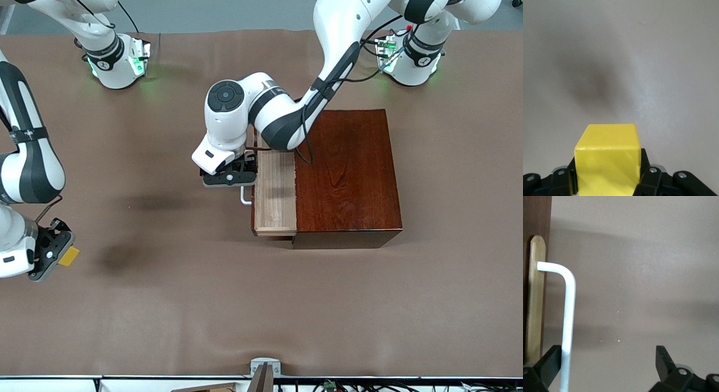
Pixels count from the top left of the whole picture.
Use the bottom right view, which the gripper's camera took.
range delta point [650, 250] minus the handle at [569, 318] (millimetres)	157
point [676, 373] camera depth (millimetres)	104
Euclidean distance the handle at [569, 318] to point [650, 250] (millimetres)	208
distance between point [639, 386] and point [656, 283] (millimetres)	205
point [718, 251] distance from viewpoint (millimetres)	301
